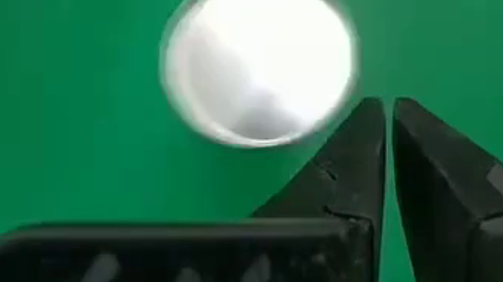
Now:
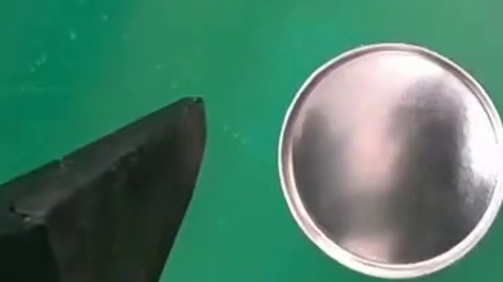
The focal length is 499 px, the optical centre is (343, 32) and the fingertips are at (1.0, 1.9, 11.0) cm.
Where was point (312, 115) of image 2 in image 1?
[202, 21]
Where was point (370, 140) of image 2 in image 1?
[248, 41]
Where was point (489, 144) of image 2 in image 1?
[338, 42]
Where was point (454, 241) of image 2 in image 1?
[308, 118]
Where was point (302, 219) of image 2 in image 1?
[191, 102]
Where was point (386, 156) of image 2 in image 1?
[260, 53]
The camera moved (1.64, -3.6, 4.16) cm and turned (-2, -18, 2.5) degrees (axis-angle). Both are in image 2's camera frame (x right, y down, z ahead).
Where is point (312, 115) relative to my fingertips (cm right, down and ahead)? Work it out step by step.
Same point in image 1: (202, 21)
Lens distortion: small
Corrected for the turn = (202, 21) rotated by (2, 18, -2.5) degrees = (362, 7)
Shift in y = 7 - 115 = -108 px
Pixels from centre = 7 - 32 = -25 px
Depth = (focal length * move down - pixels from centre * move ahead) / shift = (499 * (-3.6) - (-25) * 4.16) / (-108) = (-1796.4 - (-104)) / (-108) = -1692.4 / (-108) = 15.7 cm
Right of the camera = (x - centre x) * depth / focal length = (312 - 343) * 15.7 / 499 = -1.0 cm
Down from the camera = (y - centre y) * depth / focal length = (115 - 32) * 15.7 / 499 = 2.6 cm
Offset = (right, down, depth) - fingertips = (-1.0, 2.6, 15.7) - (1.0, 1.9, 11.0) = (-2.0, 0.7, 4.7) cm
Between the fingers? no
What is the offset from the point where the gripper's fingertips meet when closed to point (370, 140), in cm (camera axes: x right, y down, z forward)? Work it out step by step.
Same point in image 1: (248, 41)
Lens distortion: small
Corrected for the turn = (248, 41) rotated by (2, 18, -2.5) degrees = (406, 24)
Shift in y = 24 - 140 = -116 px
Pixels from centre = 24 - 32 = -8 px
Depth = (focal length * move down - pixels from centre * move ahead) / shift = (499 * (-3.6) - (-8) * 4.16) / (-116) = (-1796.4 - (-33.28)) / (-116) = -1763.12 / (-116) = 15.2 cm
Right of the camera = (x - centre x) * depth / focal length = (370 - 343) * 15.2 / 499 = 0.8 cm
Down from the camera = (y - centre y) * depth / focal length = (140 - 32) * 15.2 / 499 = 3.3 cm
Offset = (right, down, depth) - fingertips = (0.8, 3.3, 15.2) - (1.0, 1.9, 11.0) = (-0.2, 1.4, 4.2) cm
Between the fingers? no
